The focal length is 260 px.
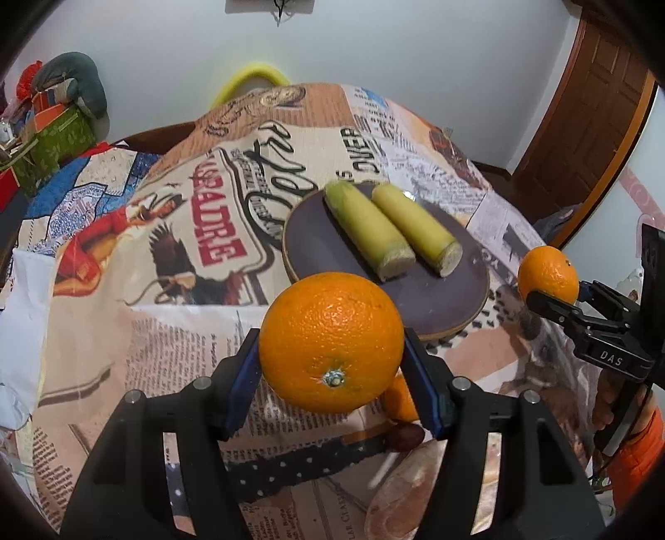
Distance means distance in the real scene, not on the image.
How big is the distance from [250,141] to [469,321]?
364 mm

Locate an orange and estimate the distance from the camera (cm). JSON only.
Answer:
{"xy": [331, 342], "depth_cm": 8.7}

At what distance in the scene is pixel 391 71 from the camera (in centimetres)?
108.9

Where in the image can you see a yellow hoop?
(254, 79)

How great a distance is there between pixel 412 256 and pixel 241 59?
1319 mm

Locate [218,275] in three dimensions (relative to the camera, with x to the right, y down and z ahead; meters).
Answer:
(-0.086, 0.006, 0.177)

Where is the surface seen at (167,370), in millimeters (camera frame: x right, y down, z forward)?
(-107, 66, 129)

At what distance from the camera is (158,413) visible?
0.186ft

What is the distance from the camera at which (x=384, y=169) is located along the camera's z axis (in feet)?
1.202

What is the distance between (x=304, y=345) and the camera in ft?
0.287

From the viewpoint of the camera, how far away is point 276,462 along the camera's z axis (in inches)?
4.41

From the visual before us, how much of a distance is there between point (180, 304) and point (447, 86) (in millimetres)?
1758

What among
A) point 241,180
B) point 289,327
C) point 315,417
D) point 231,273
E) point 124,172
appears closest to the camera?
point 289,327

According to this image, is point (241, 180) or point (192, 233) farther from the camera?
point (241, 180)

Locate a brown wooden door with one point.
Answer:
(582,125)

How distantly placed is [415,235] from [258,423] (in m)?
0.192

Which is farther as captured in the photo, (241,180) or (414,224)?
(241,180)

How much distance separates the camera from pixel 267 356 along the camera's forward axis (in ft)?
0.302

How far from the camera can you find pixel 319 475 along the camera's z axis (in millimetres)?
112

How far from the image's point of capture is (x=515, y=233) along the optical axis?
31.2 cm
